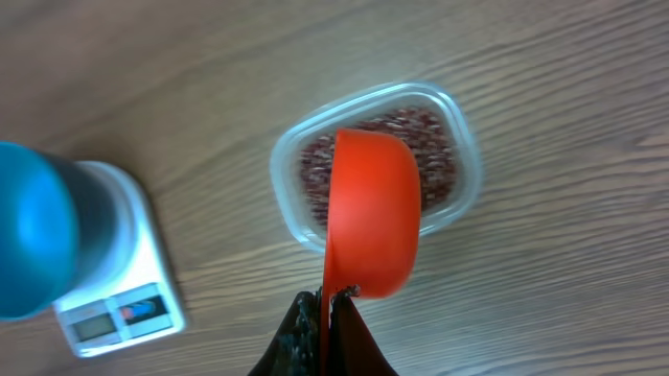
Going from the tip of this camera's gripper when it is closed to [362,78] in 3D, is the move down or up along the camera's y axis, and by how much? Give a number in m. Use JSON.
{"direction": "up", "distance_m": 0.143}

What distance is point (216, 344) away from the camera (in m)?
0.381

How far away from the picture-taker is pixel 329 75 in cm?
34.6

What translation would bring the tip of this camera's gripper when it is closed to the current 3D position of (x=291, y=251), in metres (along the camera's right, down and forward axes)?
(-0.043, 0.034, 0.265)

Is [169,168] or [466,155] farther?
[169,168]

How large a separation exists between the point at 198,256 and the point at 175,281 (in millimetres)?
43

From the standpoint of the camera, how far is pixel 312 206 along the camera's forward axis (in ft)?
1.003

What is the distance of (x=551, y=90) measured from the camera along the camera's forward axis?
302 mm

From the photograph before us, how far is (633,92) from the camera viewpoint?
289 millimetres

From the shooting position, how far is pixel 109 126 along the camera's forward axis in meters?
0.406

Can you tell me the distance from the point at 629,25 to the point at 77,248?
0.518 meters

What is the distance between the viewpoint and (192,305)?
387mm

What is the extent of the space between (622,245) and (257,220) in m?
0.342

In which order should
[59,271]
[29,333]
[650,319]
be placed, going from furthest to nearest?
[29,333] → [59,271] → [650,319]

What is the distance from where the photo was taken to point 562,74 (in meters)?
0.300

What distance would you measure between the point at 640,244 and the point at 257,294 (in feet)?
1.186

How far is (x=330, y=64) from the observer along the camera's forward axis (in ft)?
1.133

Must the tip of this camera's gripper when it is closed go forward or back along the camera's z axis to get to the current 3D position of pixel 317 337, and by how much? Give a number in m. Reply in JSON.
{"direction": "back", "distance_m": 0.027}

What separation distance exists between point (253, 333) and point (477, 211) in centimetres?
26.7

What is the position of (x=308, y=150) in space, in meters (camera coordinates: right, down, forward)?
(-0.020, -0.032, 0.302)

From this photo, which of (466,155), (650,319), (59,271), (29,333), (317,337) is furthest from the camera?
(29,333)

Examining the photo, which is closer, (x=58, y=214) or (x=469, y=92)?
(x=469, y=92)

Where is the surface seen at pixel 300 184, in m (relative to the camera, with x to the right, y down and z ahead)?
(-0.028, -0.002, 0.305)

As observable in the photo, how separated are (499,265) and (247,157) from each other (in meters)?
0.275

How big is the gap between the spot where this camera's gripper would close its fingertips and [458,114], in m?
0.204

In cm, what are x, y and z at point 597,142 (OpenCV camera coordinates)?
(23.3, -3.9, 29.5)

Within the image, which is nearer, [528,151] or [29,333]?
[528,151]
